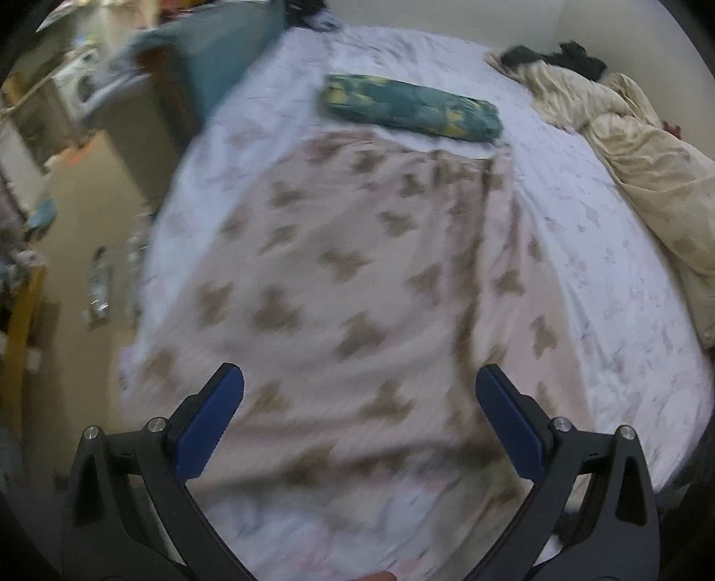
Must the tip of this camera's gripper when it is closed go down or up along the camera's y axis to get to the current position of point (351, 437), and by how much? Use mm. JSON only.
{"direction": "down", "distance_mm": 72}

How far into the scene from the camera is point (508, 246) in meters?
0.298

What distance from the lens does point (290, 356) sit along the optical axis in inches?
8.56

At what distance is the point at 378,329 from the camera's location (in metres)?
0.233

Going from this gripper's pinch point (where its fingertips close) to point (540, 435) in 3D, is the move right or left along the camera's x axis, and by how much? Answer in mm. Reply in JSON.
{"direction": "right", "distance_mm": 53}

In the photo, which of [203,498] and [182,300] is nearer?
[203,498]

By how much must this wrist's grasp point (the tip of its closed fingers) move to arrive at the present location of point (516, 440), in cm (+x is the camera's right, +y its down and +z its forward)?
(5.1, 1.5, -6.2)

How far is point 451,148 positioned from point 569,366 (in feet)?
1.165

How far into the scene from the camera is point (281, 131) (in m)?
0.352

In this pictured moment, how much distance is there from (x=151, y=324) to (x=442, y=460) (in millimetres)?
286

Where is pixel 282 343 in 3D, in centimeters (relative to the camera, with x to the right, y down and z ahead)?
(-6.4, 4.6, 22.2)

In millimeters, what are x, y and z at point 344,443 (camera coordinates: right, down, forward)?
(-10, 108, 171)

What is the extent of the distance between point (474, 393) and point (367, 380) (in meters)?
0.095

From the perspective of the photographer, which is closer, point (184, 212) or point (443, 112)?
point (184, 212)

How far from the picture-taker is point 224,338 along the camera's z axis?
0.213 meters

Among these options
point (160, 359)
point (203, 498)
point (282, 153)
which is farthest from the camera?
point (282, 153)

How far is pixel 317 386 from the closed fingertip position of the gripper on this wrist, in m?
0.096

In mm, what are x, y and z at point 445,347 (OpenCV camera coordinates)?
(77, 53, 233)

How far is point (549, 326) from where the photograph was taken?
10.00 inches

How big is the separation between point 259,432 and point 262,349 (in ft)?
0.230

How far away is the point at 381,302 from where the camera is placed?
0.247 m

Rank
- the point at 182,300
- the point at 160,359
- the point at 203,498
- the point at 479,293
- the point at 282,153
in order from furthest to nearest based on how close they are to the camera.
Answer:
the point at 282,153 > the point at 479,293 > the point at 182,300 > the point at 160,359 > the point at 203,498

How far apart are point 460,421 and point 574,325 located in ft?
0.672

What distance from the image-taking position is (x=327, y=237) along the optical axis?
268 mm

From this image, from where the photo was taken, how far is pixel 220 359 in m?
0.205

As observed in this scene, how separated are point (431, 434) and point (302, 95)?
527mm

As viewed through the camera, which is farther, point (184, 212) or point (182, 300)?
point (184, 212)
